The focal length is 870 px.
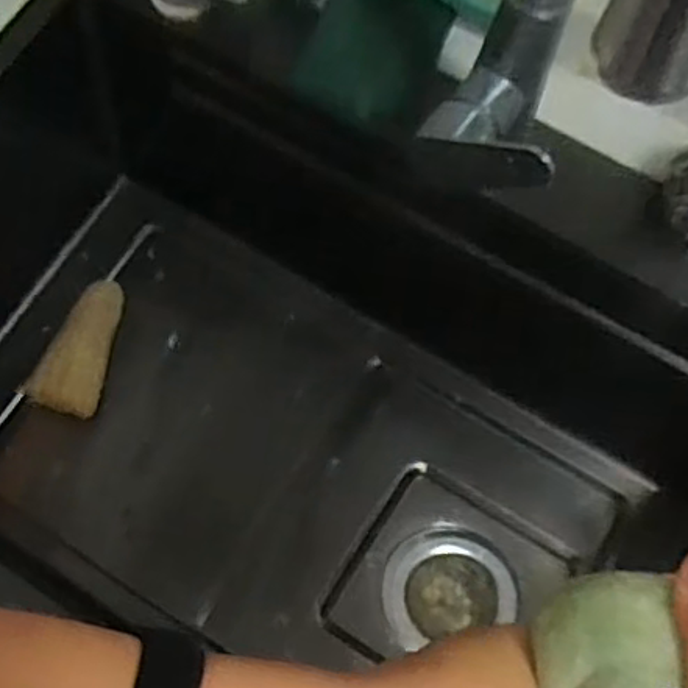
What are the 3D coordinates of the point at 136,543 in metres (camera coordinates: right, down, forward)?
(-0.169, 0.163, 0.682)

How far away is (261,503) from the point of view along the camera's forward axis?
0.712 metres

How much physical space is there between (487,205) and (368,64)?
0.119 m

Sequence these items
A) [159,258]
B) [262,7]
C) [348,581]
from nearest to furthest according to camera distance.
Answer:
[262,7] < [348,581] < [159,258]

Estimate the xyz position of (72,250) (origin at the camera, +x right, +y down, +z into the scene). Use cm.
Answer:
(-23.2, -7.8, 73.5)

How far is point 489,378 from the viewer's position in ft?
2.462

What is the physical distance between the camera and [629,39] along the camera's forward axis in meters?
0.236

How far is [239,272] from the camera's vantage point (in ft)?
2.525

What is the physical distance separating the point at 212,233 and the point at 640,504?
1.363ft

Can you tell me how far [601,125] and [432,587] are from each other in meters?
0.358

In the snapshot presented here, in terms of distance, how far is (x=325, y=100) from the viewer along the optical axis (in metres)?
0.593

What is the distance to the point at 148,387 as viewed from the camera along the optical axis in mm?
720

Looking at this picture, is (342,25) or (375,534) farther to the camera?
(375,534)

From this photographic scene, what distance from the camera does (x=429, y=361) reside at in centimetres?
75.9

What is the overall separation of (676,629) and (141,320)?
21.18 inches

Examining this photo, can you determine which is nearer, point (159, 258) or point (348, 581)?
point (348, 581)

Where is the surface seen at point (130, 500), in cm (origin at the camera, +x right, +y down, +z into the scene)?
(-17.6, 12.9, 69.2)

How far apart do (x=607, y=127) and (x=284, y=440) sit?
1.076 feet

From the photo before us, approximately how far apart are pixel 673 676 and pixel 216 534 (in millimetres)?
458

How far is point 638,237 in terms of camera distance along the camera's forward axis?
593 mm

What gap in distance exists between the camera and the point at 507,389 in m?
0.749

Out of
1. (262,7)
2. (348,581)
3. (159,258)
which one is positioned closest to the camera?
(262,7)

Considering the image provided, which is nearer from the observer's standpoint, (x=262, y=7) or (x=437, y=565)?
(x=262, y=7)
